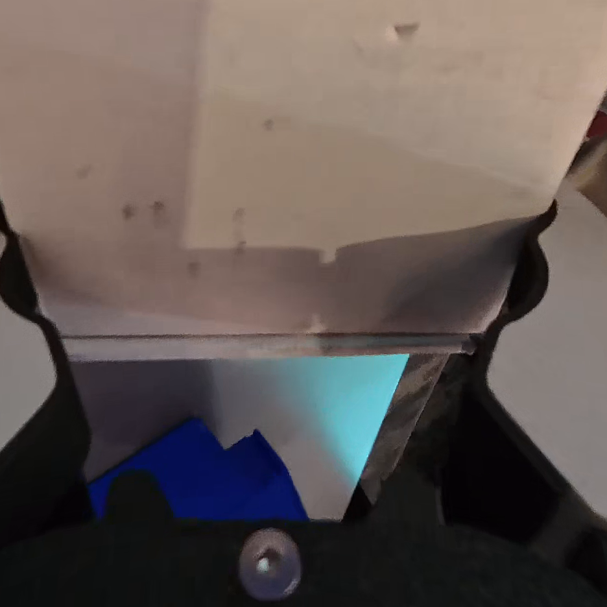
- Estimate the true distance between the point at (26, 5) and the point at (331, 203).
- Roughly 0.059 m in a straight line.
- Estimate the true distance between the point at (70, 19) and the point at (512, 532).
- Roughly 0.092 m in a straight line.
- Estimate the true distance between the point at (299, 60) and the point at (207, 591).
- Roughly 0.067 m in a straight line.
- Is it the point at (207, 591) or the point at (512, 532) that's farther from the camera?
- The point at (512, 532) is further.
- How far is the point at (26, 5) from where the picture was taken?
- Its depth is about 0.064 m.
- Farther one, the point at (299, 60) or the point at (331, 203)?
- That would be the point at (331, 203).
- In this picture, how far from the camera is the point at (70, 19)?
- Around 0.066 m.
